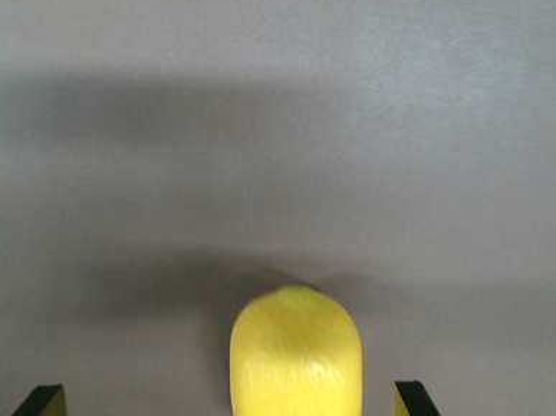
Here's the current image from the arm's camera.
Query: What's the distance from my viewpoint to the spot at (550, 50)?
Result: 25.4 cm.
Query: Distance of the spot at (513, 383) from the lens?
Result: 28.5 cm.
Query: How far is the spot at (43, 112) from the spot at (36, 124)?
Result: 0.7 cm.
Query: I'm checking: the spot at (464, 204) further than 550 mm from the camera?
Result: Nope.
